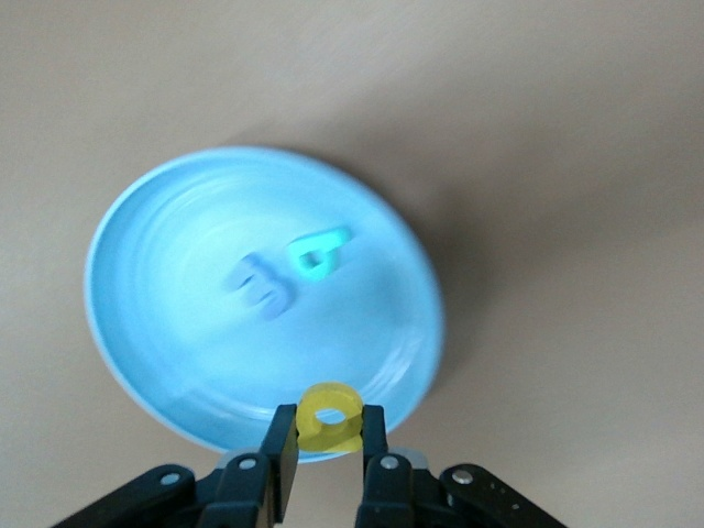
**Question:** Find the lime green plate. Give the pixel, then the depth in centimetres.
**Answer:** Lime green plate not visible

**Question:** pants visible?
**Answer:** No

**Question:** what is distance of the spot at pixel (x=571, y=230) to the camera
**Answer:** Approx. 22.4 cm

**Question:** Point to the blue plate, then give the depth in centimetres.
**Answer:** (x=165, y=254), 24.0 cm

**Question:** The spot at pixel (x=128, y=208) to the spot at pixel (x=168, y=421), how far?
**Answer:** Approx. 13.5 cm

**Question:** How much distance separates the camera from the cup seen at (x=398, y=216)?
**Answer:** Not in frame

